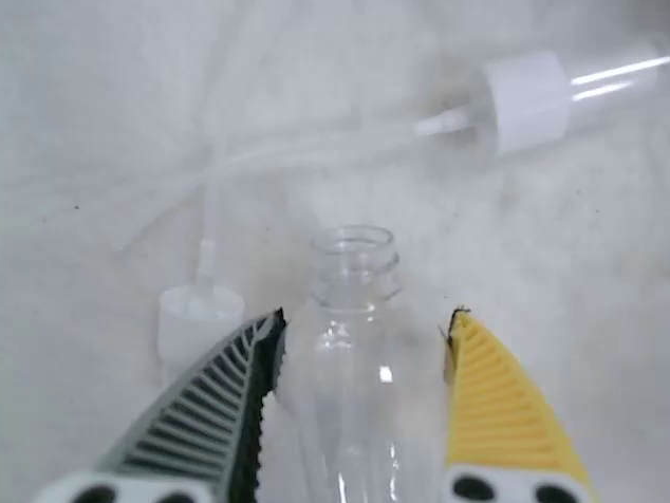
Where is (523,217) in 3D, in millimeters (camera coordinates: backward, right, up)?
(-138, 55, 10)

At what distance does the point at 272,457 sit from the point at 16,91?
0.141m

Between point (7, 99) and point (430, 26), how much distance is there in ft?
0.430

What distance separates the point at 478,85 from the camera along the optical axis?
13.2 centimetres

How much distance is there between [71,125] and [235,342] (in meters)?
0.093

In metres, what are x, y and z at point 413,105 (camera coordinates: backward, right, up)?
(-0.137, 0.023, 0.042)

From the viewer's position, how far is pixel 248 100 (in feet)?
0.469

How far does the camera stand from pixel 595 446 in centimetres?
14.5

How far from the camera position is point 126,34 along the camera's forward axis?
5.68 inches

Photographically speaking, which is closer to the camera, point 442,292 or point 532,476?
point 532,476

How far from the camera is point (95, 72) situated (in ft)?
0.484

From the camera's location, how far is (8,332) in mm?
165

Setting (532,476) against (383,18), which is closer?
(532,476)

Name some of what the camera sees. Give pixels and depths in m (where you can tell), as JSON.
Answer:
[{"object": "counter", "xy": [103, 104], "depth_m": 0.149}, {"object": "uncapped bottle", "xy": [360, 379]}]

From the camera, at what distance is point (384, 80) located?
0.137 metres

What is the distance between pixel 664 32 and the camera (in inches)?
4.82

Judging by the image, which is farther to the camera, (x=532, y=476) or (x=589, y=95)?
(x=589, y=95)

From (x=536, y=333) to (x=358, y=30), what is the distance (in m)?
0.103
